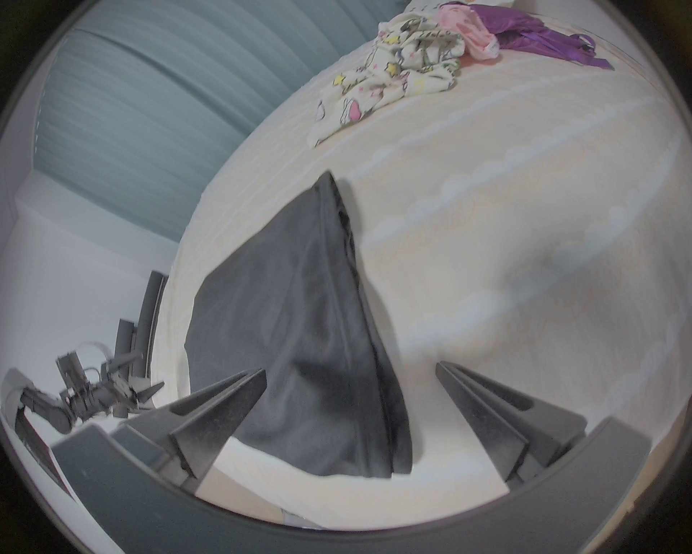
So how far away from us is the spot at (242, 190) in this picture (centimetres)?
39.1 centimetres
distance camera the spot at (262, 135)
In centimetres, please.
58.7 centimetres
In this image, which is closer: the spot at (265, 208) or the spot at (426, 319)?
the spot at (426, 319)
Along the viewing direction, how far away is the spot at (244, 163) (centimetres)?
53.8 centimetres
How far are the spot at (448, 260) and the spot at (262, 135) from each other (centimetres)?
82.7 centimetres
